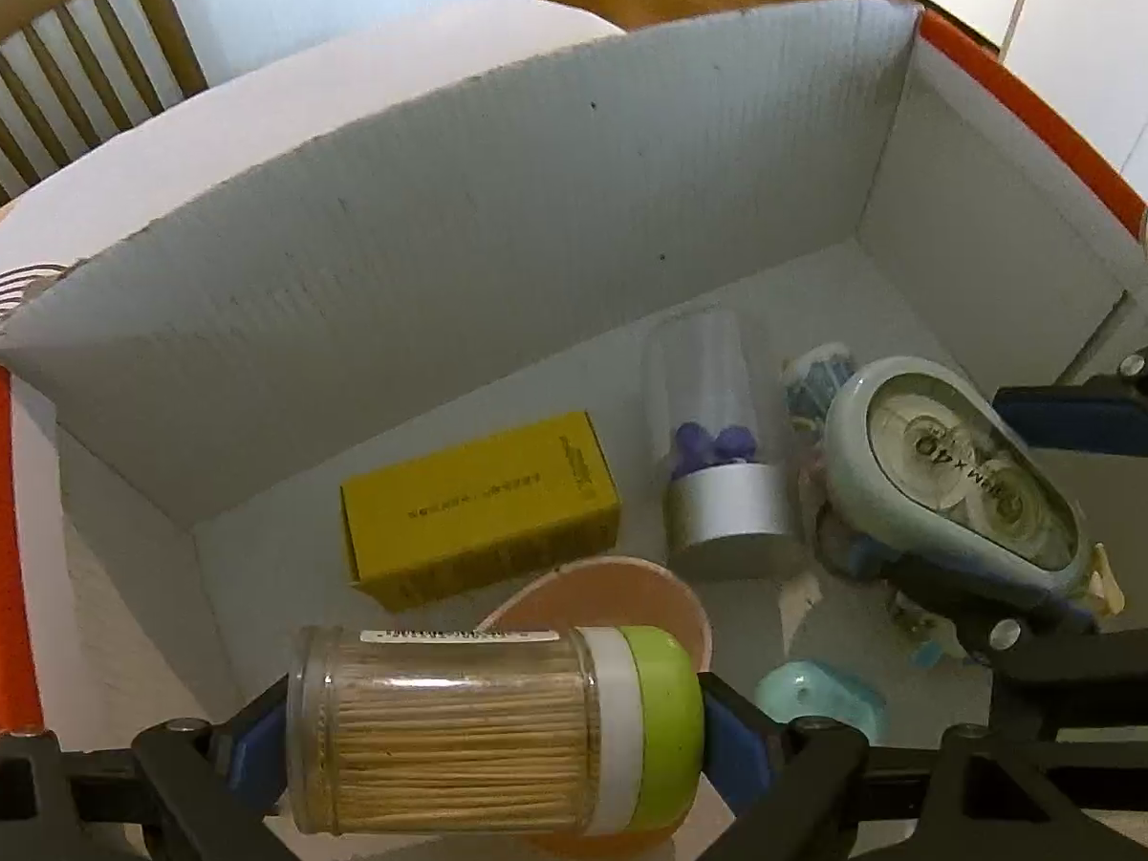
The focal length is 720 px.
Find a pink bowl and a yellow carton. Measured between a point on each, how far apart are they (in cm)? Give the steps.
Pink bowl: pixel (604, 594), depth ≈ 17.9 cm
Yellow carton: pixel (480, 508), depth ≈ 18.1 cm
Difference across the image ≈ 3.8 cm
Depth difference = 18.1 - 17.9 = 0.2 cm
Total distance = √(difference across the image² + depth difference²) = √(3.8² + 0.2²) = 3.8 cm
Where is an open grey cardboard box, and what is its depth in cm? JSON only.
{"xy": [509, 193], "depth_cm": 17.0}
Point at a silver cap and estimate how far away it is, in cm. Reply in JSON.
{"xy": [719, 470], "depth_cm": 17.3}
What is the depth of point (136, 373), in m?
0.161
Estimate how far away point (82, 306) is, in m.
0.139
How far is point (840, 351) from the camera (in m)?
0.194
